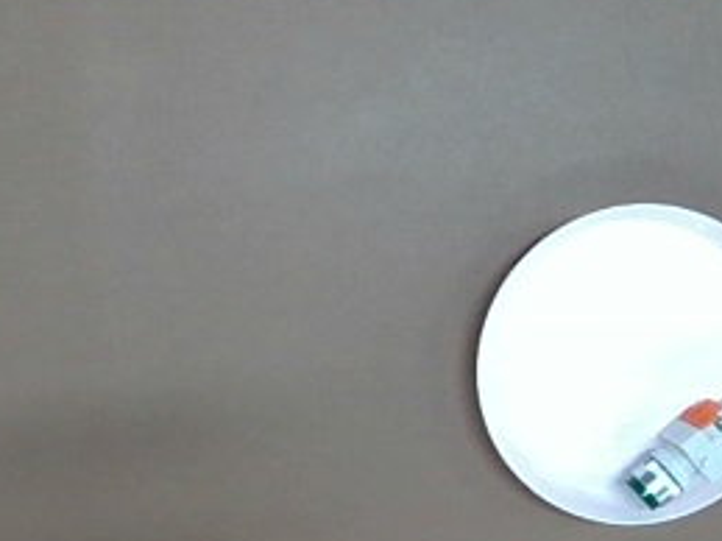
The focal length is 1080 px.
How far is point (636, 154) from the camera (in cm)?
61.3
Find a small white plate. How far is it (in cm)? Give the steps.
Pixel: (642, 313)
Opposite edges: (638, 204), (638, 522)
Size in the image = 522 - 204 = 318 px
Real size ≈ 18.4 cm
Depth = focal length * real size / size in the image = 1080 * 18.4 / 318 = 62.5 cm
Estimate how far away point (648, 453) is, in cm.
63.3
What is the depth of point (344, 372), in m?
0.636
